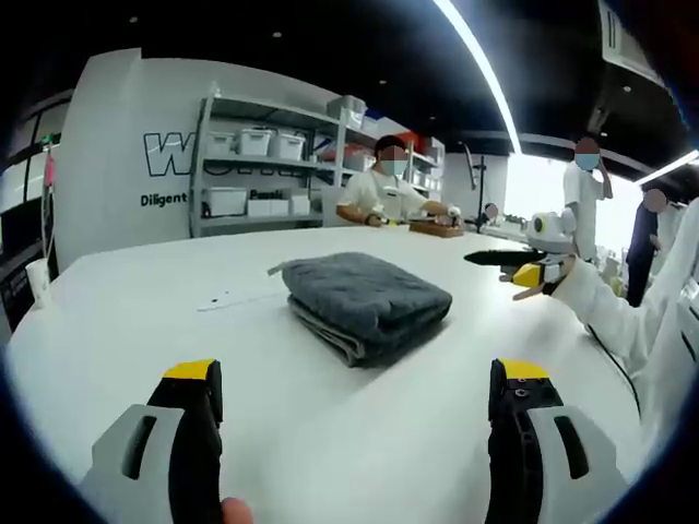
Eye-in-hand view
[request] Next, the distance between the surface at (x=451, y=116) and the surface at (x=344, y=424). In cm, please. Digits only.
[reply] 509
[request] In this picture, how far from the camera is the surface at (x=451, y=116)? In cm, please. Digits only.
[reply] 371
[request] If I'm looking through this camera, how far away is the surface at (x=500, y=199)? In cm, please. Digits only.
[reply] 503
[request] Tell me how far into the scene the surface at (x=370, y=163) sits, measured from the camera. In cm, please. Digits only.
[reply] 297
[request] Guess how far the surface at (x=344, y=424) is from the lens. In cm, please. Digits only.
[reply] 14
